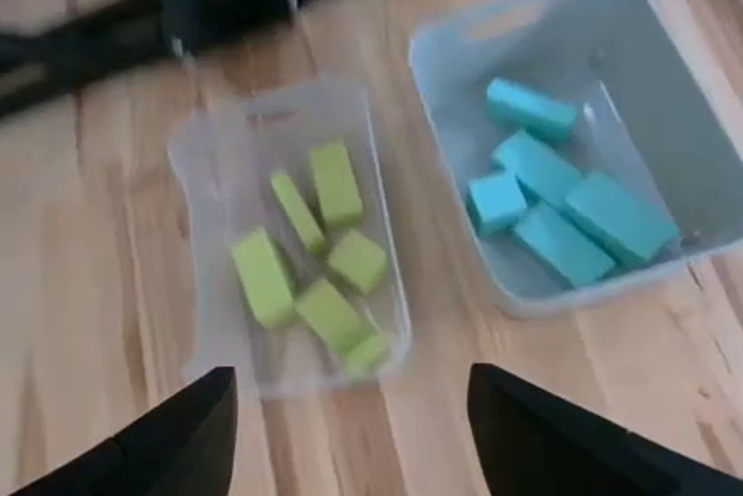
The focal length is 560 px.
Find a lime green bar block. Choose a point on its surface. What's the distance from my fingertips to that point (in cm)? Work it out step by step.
Where the fingertips would meet: pixel (361, 387), depth ≈ 10.9 cm
Lime green bar block: pixel (259, 266), depth ≈ 39.2 cm
Forward = object depth − fingertip depth = 39.2 − 10.9 = 28.3 cm
Right of the fingertips ≈ -4.4 cm
Down from the fingertips ≈ -3.7 cm
Total distance = √(forward² + right² + down²) = √(28.3² + (-4.4)² + (-3.7)²) = 28.9 cm
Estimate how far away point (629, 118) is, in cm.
37.2
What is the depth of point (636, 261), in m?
0.336
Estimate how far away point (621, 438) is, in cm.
7.4
